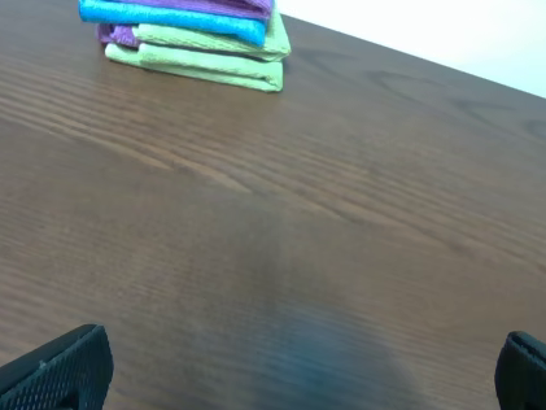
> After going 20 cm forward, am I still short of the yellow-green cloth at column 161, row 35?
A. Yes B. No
A
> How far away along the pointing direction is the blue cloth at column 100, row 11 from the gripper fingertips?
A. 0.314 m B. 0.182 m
A
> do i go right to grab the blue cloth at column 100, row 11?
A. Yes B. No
B
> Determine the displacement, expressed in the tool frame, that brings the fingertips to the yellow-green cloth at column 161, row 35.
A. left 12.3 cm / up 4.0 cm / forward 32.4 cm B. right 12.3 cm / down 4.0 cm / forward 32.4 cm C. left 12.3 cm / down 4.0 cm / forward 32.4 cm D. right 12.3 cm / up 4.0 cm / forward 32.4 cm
A
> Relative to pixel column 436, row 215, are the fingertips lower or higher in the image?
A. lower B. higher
A
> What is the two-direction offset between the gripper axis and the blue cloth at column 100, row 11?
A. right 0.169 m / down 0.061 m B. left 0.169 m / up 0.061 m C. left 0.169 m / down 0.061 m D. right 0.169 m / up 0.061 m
B
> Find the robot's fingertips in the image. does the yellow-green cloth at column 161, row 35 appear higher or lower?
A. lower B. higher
B
